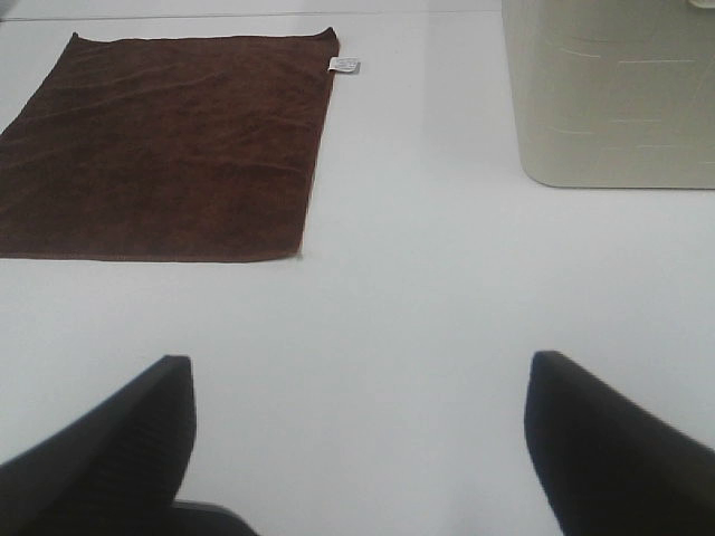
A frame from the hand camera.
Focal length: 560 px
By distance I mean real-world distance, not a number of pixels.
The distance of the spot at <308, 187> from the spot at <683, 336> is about 30.2 cm.
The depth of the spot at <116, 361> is 39.0 cm.
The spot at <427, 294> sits 41.0 cm from the camera.
